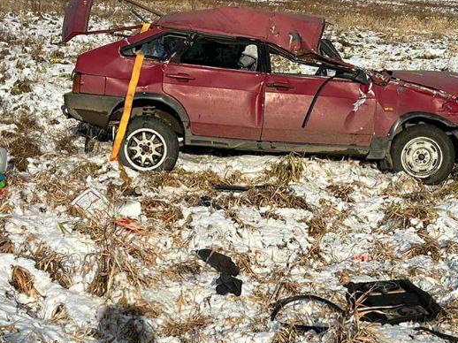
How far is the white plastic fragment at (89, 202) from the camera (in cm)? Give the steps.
Edges: (75, 197), (107, 208)
Physical size ≈ 34.6 cm
Size in the image = √((107 - 75)² + (208 - 197)²) = 34 px
Focal length ≈ 630 px
Depth = focal length · physical size / size in the image = 630 · 34.6 / 34 = 641.1 cm
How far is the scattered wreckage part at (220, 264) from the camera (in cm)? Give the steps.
Edges: (202, 248), (236, 276)
Physical size ≈ 38.5 cm
Size in the image = √((236 - 202)² + (276 - 248)²) = 44 px
Depth = focal length · physical size / size in the image = 630 · 38.5 / 44 = 551.2 cm
